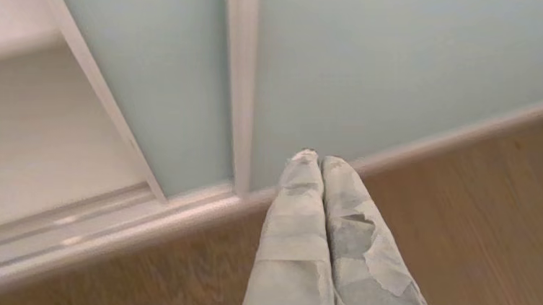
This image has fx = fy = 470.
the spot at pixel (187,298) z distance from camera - 93.8cm.
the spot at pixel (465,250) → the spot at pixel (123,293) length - 75.9cm.
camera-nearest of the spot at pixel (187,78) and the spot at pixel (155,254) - The spot at pixel (187,78).
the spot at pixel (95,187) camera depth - 93.4cm.
